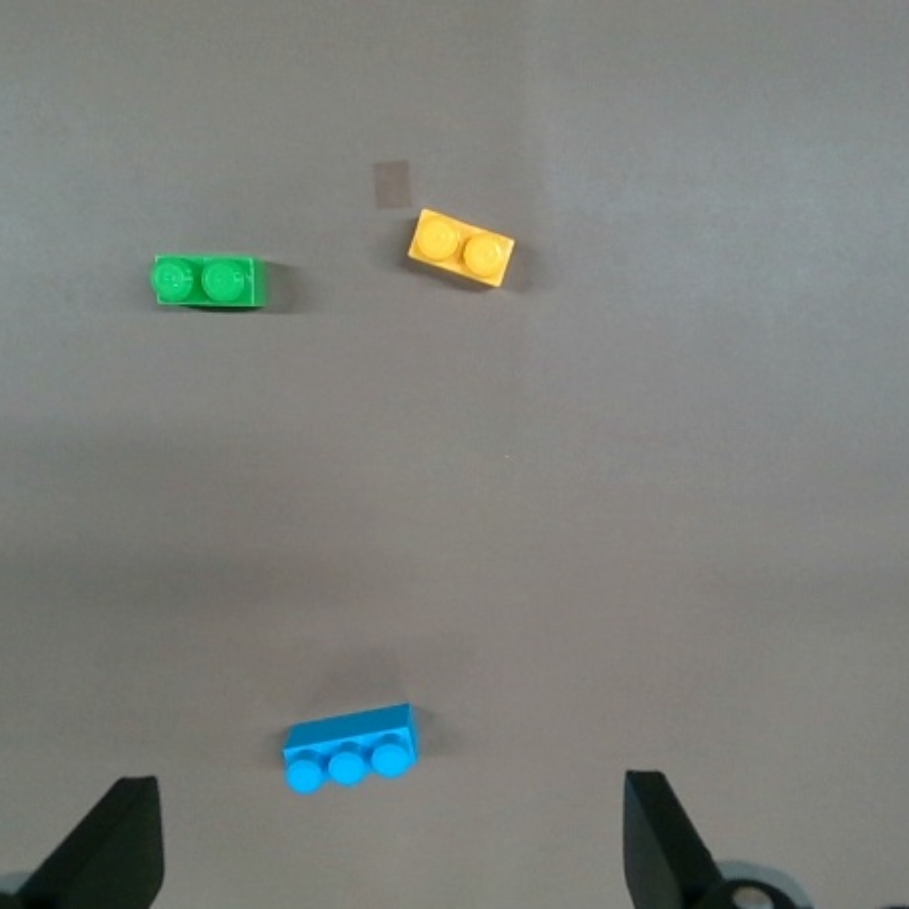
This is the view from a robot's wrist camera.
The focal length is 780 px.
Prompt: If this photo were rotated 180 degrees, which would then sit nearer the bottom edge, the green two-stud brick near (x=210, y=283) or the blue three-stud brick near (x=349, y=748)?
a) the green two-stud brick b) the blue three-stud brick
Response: a) the green two-stud brick

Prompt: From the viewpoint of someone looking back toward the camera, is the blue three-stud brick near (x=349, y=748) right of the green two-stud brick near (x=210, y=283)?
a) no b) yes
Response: a) no

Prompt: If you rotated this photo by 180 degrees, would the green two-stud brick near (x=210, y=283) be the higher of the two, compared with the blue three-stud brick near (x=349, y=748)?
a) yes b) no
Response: b) no

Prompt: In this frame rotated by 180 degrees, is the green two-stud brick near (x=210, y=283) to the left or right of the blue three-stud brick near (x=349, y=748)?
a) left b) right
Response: b) right

